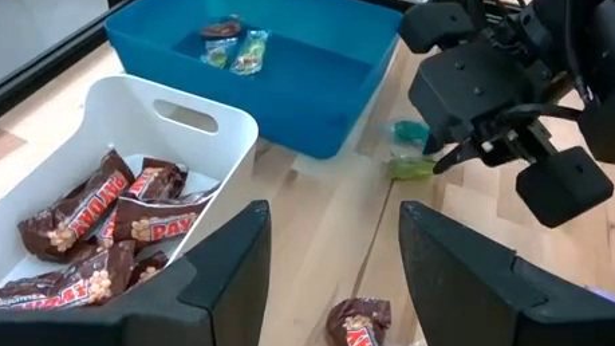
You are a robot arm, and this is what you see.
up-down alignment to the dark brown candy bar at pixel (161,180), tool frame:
Down 83 millimeters
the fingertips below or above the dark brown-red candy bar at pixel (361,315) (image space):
Above
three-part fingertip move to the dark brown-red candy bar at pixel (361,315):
Right 30 millimeters; down 142 millimeters; forward 125 millimeters
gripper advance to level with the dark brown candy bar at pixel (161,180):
202 millimeters
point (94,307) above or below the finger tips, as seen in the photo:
Below
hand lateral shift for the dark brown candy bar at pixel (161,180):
Left 113 millimeters
